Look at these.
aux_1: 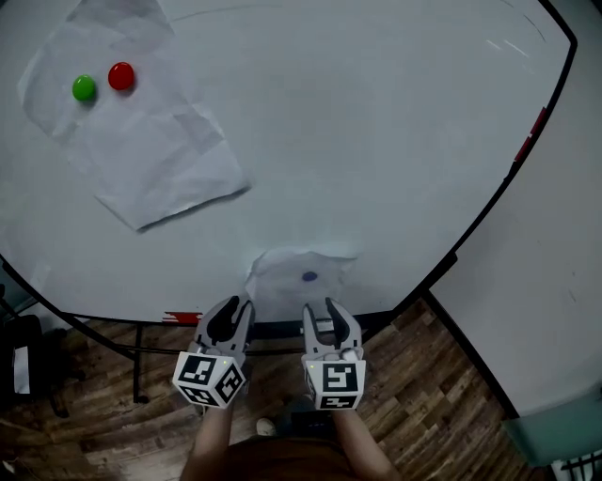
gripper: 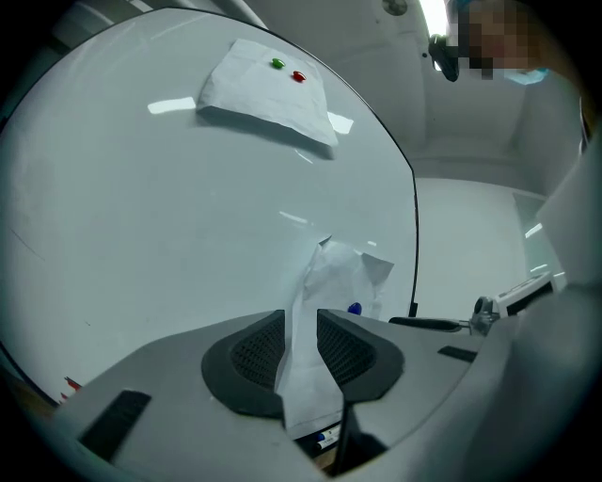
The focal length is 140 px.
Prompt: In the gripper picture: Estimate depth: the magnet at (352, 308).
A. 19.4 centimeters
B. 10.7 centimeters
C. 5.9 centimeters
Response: A

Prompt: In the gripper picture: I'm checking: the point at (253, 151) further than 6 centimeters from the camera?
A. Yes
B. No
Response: A

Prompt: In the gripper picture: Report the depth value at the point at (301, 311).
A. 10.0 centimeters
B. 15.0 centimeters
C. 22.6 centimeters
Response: B

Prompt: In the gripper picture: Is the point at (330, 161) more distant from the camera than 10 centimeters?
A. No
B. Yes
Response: B

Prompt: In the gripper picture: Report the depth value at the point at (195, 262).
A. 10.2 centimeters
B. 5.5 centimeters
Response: A

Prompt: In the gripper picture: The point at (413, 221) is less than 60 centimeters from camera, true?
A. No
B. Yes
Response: B

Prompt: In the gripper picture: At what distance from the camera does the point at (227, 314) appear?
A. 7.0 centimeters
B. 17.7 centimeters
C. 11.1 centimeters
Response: C

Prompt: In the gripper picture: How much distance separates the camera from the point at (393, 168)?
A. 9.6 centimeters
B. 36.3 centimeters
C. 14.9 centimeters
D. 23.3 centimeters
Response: B

